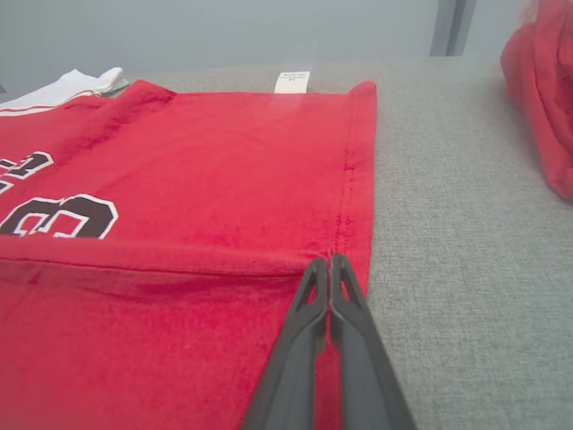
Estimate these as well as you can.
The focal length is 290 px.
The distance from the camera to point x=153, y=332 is 12.5 cm.
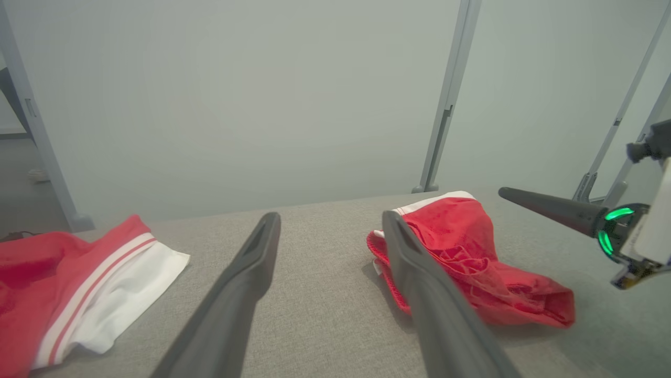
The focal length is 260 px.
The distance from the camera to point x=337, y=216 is 39.8 cm.
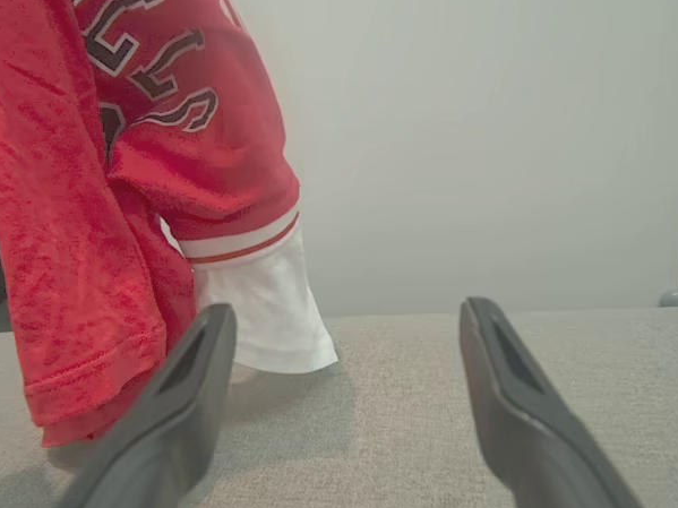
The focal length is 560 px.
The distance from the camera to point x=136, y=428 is 7.8 cm.
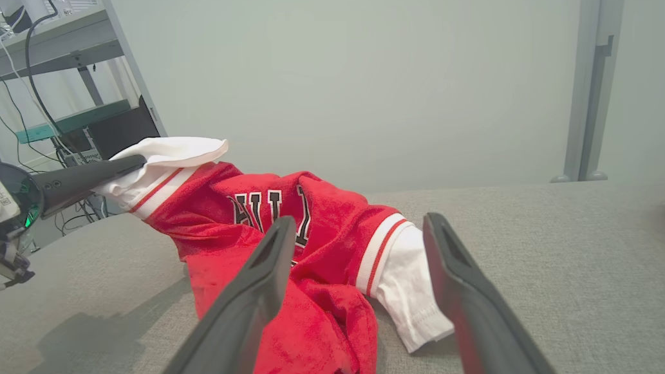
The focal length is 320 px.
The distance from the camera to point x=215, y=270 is 28.0 cm.
